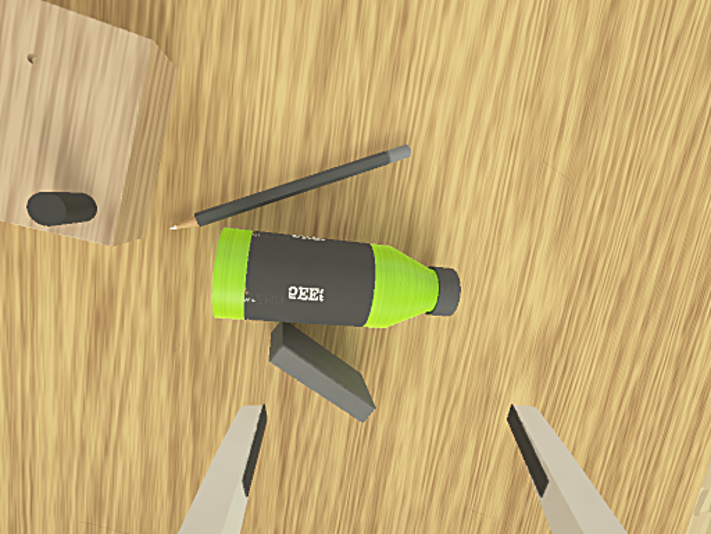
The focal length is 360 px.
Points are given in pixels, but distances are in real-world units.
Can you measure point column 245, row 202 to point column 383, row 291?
About 9.5 centimetres.
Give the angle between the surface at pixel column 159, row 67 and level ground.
About 90 deg.
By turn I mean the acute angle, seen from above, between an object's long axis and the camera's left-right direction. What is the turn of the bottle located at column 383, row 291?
About 8 deg.
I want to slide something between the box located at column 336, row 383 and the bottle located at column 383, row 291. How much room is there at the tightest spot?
About 0.7 centimetres.
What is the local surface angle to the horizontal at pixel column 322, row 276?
About 19 deg.
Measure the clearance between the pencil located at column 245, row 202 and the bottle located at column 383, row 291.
About 1.0 centimetres.
